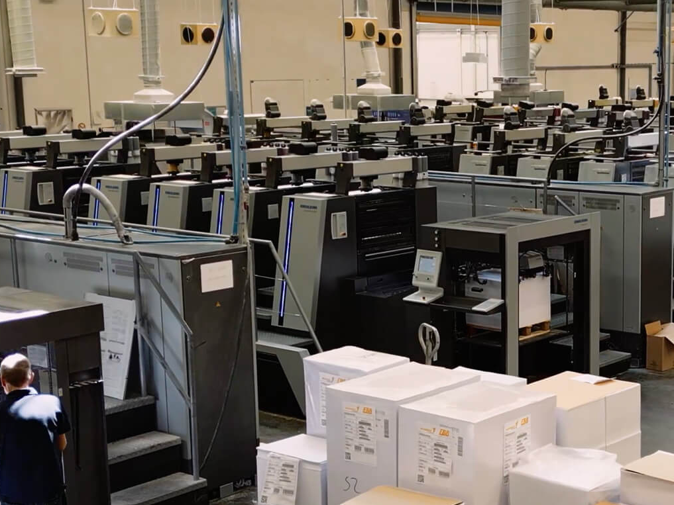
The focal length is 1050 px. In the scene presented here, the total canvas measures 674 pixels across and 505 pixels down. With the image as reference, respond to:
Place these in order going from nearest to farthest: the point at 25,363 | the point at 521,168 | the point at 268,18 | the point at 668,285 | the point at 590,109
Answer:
1. the point at 25,363
2. the point at 668,285
3. the point at 521,168
4. the point at 590,109
5. the point at 268,18

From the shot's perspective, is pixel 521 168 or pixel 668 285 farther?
pixel 521 168

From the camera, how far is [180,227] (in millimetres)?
7750

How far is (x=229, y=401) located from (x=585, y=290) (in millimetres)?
2678

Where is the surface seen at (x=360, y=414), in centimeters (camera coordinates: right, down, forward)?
(10, 72, 470)

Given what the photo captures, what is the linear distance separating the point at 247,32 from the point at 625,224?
1371 centimetres

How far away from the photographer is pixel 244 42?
20.1 m

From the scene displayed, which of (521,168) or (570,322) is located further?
(521,168)

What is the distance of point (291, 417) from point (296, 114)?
15.1 meters

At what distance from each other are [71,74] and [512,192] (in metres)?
11.5

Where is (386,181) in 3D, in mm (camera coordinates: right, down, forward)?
(454, -665, 9749)

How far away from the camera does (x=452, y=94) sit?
22.7 m

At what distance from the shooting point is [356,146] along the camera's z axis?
12.0 m

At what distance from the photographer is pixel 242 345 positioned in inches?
218

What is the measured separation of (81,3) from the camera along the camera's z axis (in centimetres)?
1817

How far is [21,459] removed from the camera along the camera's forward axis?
4033 millimetres

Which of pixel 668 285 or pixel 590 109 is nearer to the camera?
pixel 668 285

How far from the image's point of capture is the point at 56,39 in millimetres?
17790

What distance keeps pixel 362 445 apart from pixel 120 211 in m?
4.02

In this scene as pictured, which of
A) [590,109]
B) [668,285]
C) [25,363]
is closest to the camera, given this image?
[25,363]

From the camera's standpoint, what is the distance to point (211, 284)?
17.4 ft

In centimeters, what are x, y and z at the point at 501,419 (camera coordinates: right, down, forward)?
(69, 70, 446)

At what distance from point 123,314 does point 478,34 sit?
71.6ft
